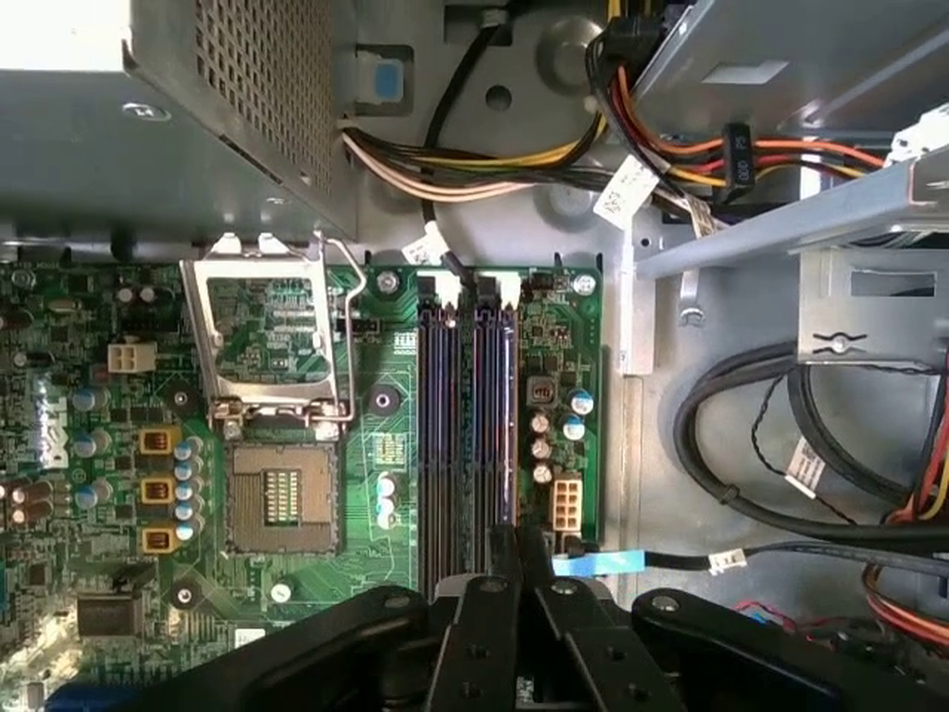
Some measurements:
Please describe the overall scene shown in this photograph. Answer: The photograph looks down into an opened computer, where a green circuit board with memory slots and an open processor bracket is mounted. Bundles of black and coloured cables run through the grey metal chassis. A black gripper extends into view from the bottom edge.
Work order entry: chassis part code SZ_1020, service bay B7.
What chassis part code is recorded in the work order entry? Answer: The recorded chassis part code is SZ_1020.
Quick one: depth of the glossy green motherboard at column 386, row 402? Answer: 216 mm
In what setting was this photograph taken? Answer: Inside an open metal computer case
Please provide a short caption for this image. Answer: Gripper working inside a desktop computer
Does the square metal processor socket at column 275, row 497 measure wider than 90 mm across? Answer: no
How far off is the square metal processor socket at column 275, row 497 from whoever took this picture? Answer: 217 mm
